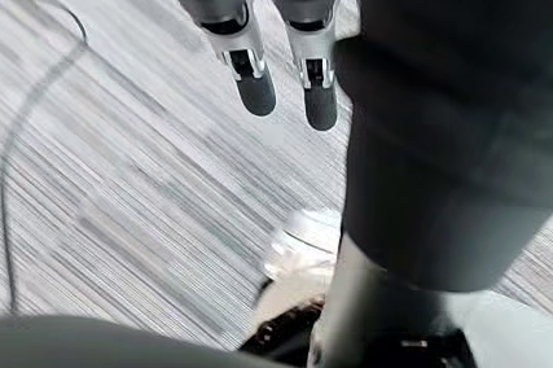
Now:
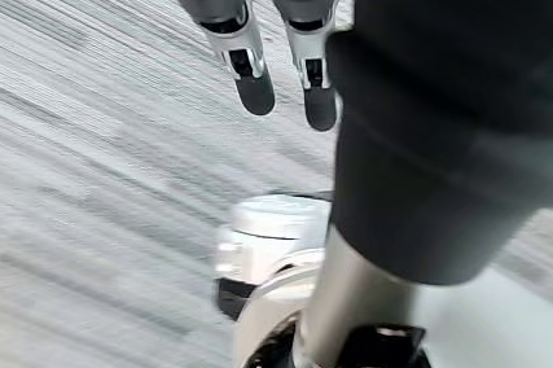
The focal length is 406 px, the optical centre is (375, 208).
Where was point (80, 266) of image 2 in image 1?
[143, 244]
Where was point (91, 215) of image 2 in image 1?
[165, 200]
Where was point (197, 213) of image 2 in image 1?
[258, 219]
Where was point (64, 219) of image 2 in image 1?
[142, 198]
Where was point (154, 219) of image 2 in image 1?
[219, 216]
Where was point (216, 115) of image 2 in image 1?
[299, 132]
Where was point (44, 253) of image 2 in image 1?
[116, 225]
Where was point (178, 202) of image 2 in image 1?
[243, 205]
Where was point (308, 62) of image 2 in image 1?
on the gripper
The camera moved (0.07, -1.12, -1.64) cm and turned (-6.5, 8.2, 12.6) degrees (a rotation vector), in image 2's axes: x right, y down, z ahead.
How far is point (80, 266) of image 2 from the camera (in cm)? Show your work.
Match in image 1: (143, 244)
Lens distortion: small
Without the rotation = (143, 244) rotated by (6.5, -8.2, -12.6) degrees = (72, 260)
Disparity in x = 72 - 80 = -8 px, too small to triangulate
Depth ≈ 58.6 cm
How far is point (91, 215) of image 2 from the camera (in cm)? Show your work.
Match in image 1: (165, 200)
Lens distortion: small
Without the rotation = (165, 200) rotated by (6.5, -8.2, -12.6) degrees = (83, 208)
Disparity in x = 83 - 91 = -8 px, too small to triangulate
Depth ≈ 58.4 cm
